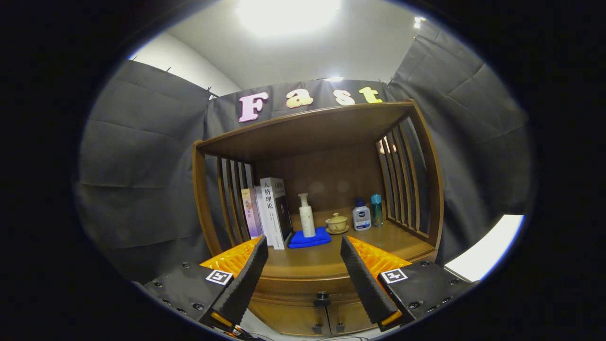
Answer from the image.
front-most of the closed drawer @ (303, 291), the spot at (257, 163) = the closed drawer @ (303, 291)
